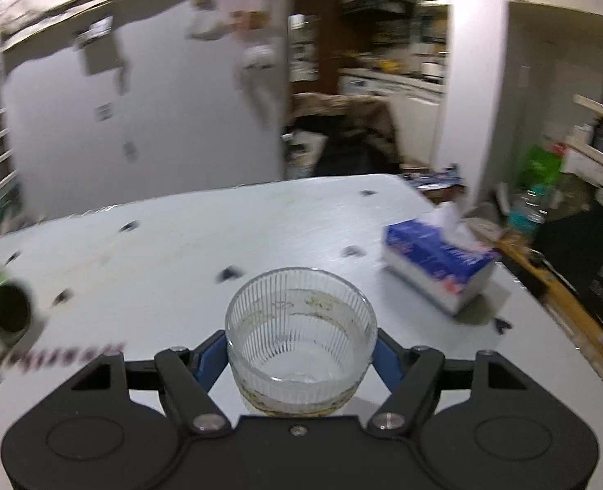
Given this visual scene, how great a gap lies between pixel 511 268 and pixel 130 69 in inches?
70.31

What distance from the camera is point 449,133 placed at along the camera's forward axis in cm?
158.1

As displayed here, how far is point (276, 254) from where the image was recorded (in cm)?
38.7

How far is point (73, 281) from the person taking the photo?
329mm

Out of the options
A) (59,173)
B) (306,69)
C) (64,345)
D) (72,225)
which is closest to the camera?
(64,345)

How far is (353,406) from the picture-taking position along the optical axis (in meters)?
0.215

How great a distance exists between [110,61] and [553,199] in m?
1.902

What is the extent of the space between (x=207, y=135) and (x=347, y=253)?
2.846 feet

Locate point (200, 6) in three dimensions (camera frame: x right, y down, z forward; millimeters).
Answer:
(-336, -807, 753)

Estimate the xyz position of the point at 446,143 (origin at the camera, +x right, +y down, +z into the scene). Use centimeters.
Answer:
(87.5, -62.4, 163.1)

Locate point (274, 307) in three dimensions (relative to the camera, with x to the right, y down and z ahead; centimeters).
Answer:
(-1.3, 3.0, 14.4)

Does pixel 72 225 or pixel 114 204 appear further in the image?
pixel 114 204

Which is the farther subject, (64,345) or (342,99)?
(342,99)

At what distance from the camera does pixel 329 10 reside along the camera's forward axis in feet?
8.242

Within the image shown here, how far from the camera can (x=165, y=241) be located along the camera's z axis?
40.7cm

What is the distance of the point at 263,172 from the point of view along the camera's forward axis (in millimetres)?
1178

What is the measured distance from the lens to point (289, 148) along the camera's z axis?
3.796 ft

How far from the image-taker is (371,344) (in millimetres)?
117

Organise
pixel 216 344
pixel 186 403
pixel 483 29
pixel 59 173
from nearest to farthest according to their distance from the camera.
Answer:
pixel 186 403 < pixel 216 344 < pixel 59 173 < pixel 483 29

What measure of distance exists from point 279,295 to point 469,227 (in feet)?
5.504

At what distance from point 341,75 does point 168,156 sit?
2.438 meters

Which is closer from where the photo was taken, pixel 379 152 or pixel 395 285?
pixel 395 285

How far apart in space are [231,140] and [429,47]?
6.895 ft
